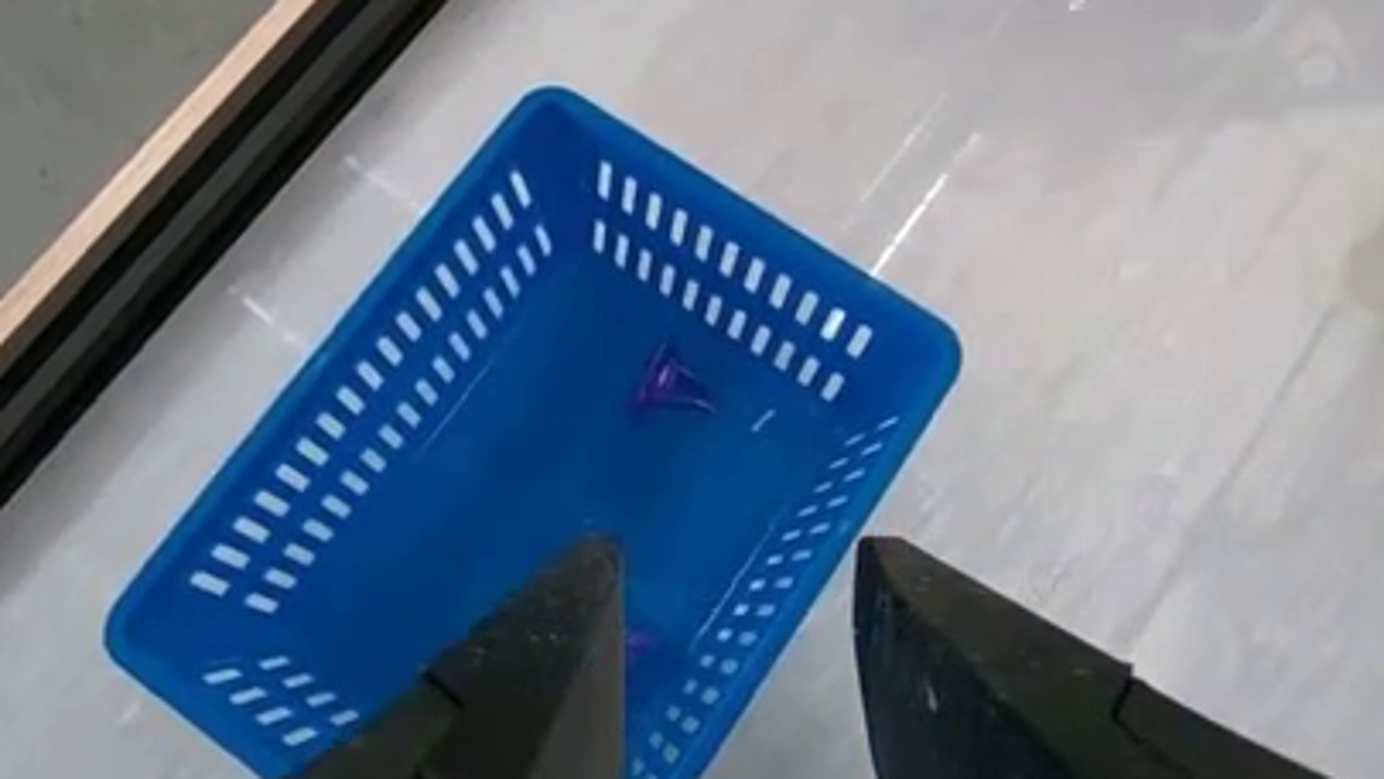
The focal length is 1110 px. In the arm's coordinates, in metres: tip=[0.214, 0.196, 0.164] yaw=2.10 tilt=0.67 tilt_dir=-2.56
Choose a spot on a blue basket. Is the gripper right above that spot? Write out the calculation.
Blue basket: at (452, 449)
Spot straight below the gripper: (720, 675)
Offset right in the image ≈ -0.067 m
Offset up in the image ≈ 0.059 m
Image right, in the arm's axes = (cos(yaw), sin(yaw)) = (cos(2.10), sin(2.10)) = (-0.505, 0.863)
Image up, in the arm's axes = (-sin(yaw), cos(yaw)) = (-0.863, -0.505)
Move = offset right * image right + offset up * image up = -0.067 * (-0.505, 0.863) + 0.059 * (-0.863, -0.505) = (-0.017, -0.088) m
Target = tip + move = (0.214, 0.196) + (-0.017, -0.088) = (0.197, 0.108) m
Length of the move = sqrt((-0.017)^2 + (-0.088)^2) = 0.090 m
Lined up (within 0.02 m)? 0.090 >= 0.02, so no
